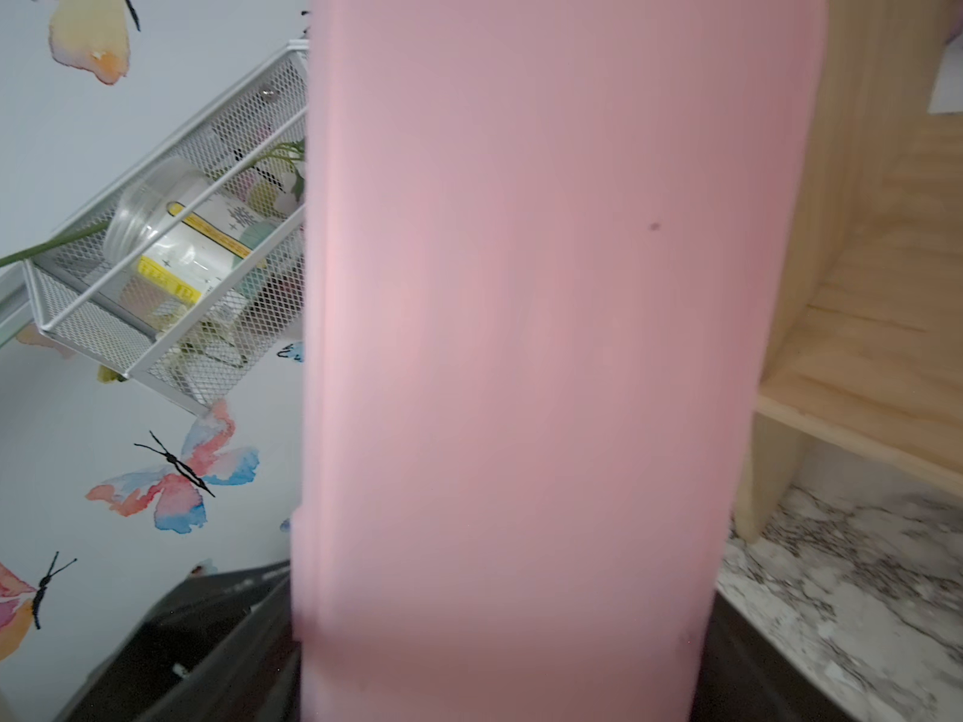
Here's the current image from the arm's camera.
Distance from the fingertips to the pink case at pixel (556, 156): 3.4 inches.
